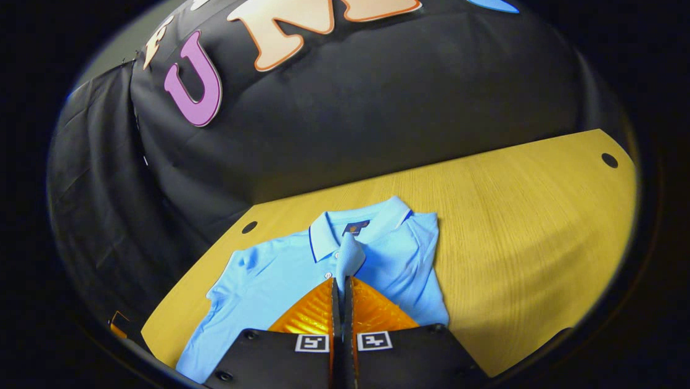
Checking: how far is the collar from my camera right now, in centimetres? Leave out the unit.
28.2
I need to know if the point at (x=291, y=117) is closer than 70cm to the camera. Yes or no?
yes
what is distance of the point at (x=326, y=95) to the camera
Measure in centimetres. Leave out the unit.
32.5
